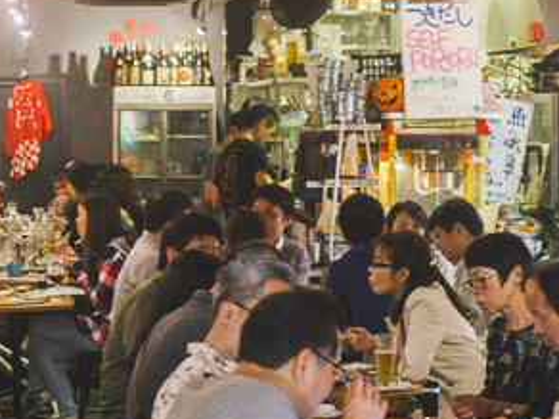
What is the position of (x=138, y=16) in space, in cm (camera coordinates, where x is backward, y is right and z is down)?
(-1929, -213, -293)

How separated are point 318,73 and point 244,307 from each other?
21.2 ft

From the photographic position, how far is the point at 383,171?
10.1 metres

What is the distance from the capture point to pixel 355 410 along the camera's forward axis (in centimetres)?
293

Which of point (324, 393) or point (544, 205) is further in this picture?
point (544, 205)

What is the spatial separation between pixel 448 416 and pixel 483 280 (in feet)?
1.90

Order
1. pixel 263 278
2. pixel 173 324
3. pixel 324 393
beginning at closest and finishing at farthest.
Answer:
pixel 324 393 < pixel 263 278 < pixel 173 324

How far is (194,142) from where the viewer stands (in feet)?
60.4

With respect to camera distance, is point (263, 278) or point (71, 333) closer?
point (263, 278)

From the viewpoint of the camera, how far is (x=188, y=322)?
4827 mm

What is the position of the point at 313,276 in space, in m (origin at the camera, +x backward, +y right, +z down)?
(-9.84, 0.26, 0.53)

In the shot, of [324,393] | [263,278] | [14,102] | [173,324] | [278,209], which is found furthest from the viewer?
[14,102]

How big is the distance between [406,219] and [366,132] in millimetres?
2328

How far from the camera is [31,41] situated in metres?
19.2

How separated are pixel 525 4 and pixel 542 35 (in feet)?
2.28

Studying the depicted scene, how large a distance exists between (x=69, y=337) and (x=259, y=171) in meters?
2.08

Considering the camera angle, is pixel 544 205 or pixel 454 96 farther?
pixel 544 205

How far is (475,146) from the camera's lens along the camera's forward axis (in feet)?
31.9

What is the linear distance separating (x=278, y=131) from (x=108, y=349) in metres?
8.57

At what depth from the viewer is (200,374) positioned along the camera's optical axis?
3.68 metres

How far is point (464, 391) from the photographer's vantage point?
5391mm

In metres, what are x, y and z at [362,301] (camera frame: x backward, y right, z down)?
(-6.71, 0.45, 0.49)

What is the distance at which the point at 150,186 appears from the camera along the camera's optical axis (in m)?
18.4
